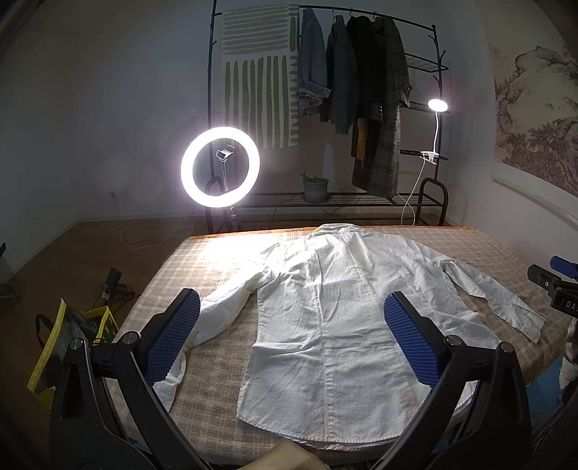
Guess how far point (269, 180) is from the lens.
about 166.5 centimetres

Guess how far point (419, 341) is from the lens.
about 7.1 centimetres

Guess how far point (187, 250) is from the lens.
about 66.4 centimetres

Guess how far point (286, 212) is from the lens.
about 169.7 centimetres

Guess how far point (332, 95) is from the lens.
about 88.5 centimetres

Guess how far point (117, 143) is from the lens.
about 146.8 centimetres

